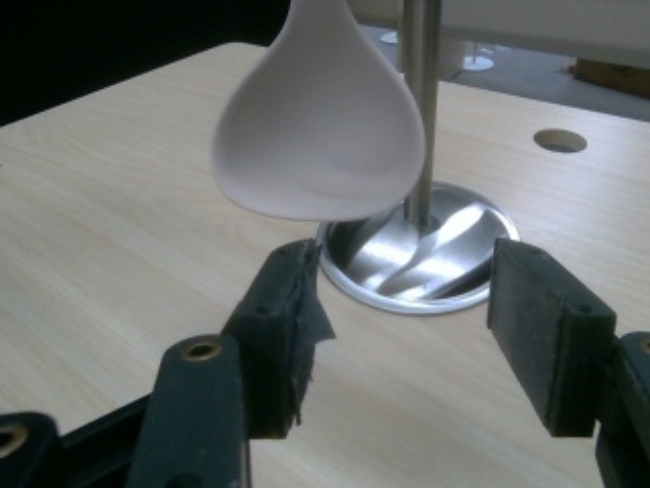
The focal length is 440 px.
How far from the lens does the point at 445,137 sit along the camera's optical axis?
42.5 centimetres

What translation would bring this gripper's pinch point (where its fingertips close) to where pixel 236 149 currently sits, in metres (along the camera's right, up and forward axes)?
(-0.055, 0.045, 0.074)

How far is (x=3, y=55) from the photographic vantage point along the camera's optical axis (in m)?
0.863

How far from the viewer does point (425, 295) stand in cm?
27.4

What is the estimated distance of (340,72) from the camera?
171 mm

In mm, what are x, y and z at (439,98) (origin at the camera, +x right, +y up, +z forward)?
(131, 165, 490)

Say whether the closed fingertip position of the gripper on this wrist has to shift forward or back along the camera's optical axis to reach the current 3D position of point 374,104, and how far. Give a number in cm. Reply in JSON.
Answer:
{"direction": "forward", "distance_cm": 6.2}

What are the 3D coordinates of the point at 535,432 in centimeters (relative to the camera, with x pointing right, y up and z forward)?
(10.3, -9.2, 20.6)

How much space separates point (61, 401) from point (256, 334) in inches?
9.25

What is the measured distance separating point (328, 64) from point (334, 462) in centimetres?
17.8

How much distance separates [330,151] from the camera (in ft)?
0.603

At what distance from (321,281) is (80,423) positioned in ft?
0.508

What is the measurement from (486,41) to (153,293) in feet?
4.956

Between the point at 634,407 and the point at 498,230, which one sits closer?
the point at 634,407

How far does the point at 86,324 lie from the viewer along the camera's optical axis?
0.295 meters

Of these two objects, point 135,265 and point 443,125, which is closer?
point 135,265

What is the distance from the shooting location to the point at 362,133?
0.178 metres

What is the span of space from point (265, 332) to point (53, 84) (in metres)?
1.075

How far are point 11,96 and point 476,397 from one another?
101.1 centimetres

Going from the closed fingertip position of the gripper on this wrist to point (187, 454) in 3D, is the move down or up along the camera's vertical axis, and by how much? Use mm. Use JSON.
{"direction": "down", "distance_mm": 17}

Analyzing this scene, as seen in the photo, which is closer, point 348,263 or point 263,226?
point 348,263

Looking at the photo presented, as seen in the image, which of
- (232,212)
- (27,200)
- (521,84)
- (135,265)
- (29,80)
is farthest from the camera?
(521,84)

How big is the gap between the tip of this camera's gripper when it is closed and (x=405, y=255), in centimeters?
19.1

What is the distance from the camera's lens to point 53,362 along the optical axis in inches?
10.83

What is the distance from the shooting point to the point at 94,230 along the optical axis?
369 mm

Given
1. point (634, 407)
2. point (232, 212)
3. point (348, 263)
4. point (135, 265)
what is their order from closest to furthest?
point (634, 407) < point (348, 263) < point (135, 265) < point (232, 212)

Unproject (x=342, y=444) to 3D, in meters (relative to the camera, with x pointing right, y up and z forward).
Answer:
(0.009, -0.098, 0.216)
